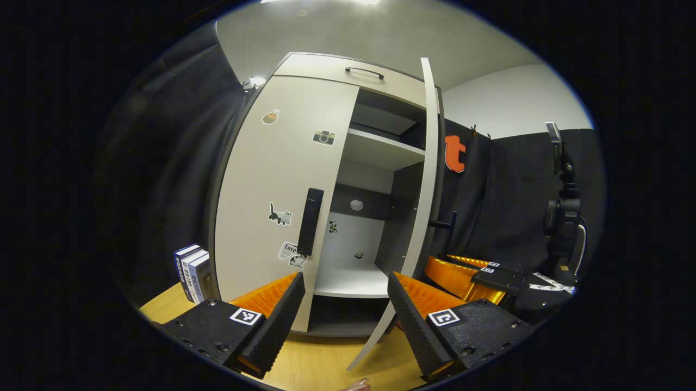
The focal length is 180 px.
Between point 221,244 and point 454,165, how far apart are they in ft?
3.66

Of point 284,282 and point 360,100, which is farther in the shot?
point 360,100

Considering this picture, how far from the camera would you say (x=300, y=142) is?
34.4 cm

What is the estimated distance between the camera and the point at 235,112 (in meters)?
0.81

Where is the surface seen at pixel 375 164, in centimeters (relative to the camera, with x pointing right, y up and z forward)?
(10.7, 14.3, 64.3)

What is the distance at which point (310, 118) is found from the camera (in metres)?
0.35

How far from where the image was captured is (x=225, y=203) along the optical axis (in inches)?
12.30

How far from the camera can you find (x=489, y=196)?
862mm

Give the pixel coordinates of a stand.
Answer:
(565, 217)

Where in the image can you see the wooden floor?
(321, 364)

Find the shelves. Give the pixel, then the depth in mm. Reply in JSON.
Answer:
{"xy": [380, 154], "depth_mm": 514}

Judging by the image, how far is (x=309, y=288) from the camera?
1.109ft

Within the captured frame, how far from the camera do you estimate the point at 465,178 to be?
87.3cm

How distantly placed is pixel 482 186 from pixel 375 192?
78.5cm

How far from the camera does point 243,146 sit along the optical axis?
322mm

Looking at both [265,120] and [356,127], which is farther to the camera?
[356,127]

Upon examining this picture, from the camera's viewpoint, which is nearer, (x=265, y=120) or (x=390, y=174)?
(x=265, y=120)

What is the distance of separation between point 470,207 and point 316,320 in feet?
3.41

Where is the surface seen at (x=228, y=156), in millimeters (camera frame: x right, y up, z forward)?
(-266, 105, 314)

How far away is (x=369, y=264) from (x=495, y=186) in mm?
994
